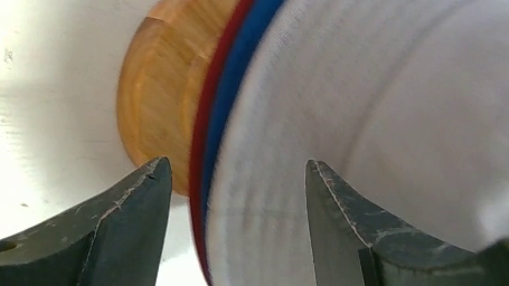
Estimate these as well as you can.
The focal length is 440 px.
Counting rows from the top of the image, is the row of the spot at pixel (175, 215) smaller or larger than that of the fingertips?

larger

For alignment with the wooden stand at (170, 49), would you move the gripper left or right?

left

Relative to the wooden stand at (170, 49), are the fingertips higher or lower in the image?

lower

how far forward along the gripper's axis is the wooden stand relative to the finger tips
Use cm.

11.2 centimeters

